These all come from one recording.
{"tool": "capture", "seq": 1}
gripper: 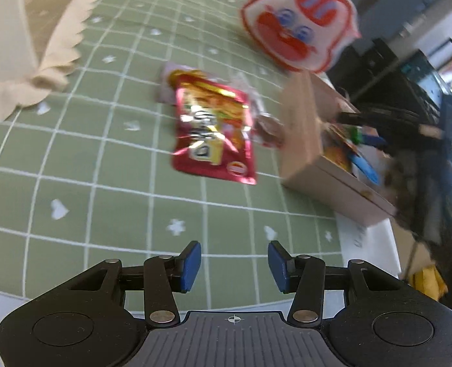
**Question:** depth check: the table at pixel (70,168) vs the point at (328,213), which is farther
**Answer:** The point at (328,213).

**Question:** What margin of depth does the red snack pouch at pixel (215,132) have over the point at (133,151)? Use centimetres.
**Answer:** 3.5 centimetres.

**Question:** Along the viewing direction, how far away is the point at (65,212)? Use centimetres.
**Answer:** 15.7 centimetres.

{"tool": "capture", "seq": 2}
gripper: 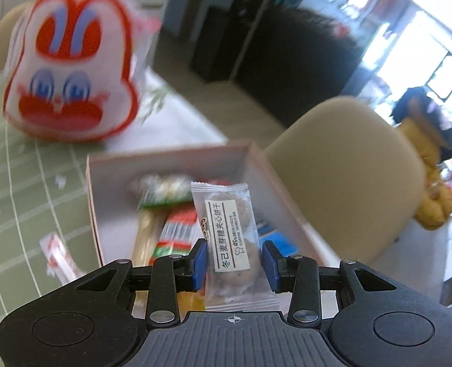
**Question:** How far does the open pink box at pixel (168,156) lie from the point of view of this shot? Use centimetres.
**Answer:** 25.1 centimetres.

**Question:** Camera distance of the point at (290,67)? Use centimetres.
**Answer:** 180.6 centimetres.

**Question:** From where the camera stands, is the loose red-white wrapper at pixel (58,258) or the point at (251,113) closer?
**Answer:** The loose red-white wrapper at pixel (58,258).

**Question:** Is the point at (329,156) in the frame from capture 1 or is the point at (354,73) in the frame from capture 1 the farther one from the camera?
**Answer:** The point at (354,73) in the frame from capture 1.

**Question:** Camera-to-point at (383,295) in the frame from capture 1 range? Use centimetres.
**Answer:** 6.2 centimetres.

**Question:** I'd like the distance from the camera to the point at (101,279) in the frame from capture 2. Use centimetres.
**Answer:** 7.7 centimetres.

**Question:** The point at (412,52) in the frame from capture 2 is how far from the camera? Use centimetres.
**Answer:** 240.7 centimetres.

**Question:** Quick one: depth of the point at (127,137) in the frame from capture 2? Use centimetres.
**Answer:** 32.0 centimetres.

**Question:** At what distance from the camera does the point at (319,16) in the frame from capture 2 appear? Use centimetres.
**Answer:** 158.8 centimetres.

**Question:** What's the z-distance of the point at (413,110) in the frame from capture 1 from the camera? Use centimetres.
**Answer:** 152.8 centimetres.

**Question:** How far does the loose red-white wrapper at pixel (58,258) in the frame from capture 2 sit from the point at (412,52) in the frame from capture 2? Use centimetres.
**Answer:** 420.5 centimetres.

